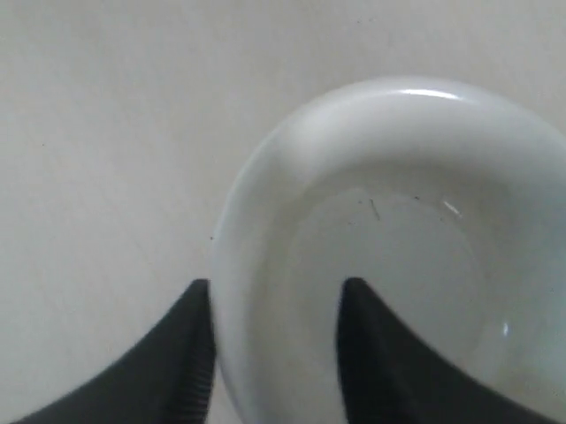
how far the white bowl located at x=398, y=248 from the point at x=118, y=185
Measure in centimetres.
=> 10.7 cm.
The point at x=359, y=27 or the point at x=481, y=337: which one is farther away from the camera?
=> The point at x=359, y=27.
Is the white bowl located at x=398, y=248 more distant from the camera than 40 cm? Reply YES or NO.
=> NO.
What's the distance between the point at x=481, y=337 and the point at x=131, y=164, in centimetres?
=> 14.3 cm.
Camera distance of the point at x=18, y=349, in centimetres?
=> 14.6 cm.
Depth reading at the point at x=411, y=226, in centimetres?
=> 16.3 cm.
